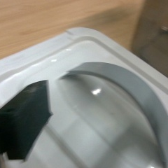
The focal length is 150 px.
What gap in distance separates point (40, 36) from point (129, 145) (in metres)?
0.171

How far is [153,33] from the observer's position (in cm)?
25.0

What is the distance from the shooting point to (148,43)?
23.0cm

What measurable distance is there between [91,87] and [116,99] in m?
0.030

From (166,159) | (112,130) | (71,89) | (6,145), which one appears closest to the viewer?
(6,145)

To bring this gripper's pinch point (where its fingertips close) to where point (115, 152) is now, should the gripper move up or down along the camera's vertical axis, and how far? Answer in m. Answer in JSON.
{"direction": "down", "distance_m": 0.051}

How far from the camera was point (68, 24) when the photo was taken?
23.2 cm

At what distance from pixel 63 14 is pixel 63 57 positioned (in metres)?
0.099

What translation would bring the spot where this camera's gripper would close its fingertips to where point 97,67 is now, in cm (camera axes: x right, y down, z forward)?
(-0.8, -2.1, 1.4)

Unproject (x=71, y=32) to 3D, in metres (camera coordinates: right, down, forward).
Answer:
(-0.016, -0.069, 0.206)

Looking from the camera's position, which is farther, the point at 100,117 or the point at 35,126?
the point at 100,117

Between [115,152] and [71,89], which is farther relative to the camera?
[71,89]

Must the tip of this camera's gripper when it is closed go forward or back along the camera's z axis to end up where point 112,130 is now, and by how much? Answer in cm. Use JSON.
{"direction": "forward", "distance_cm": 2.7}

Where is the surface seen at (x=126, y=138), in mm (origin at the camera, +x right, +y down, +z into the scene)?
(39, 50, 137)

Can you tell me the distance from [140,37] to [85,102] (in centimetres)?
15.2

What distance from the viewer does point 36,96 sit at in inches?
3.20

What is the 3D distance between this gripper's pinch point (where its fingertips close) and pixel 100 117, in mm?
42

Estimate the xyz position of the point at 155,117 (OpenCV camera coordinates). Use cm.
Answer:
(4.9, 2.3, 10.1)

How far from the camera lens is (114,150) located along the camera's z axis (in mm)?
129

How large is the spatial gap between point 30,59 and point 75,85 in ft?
0.198

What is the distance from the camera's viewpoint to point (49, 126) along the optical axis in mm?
136

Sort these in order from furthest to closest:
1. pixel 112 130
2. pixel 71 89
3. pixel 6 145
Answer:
pixel 71 89, pixel 112 130, pixel 6 145

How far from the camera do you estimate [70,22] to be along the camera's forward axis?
0.774ft

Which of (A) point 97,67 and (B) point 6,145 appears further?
(A) point 97,67

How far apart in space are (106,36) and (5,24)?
139mm

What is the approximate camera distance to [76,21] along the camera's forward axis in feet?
0.789

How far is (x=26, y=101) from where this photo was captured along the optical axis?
2.85 inches
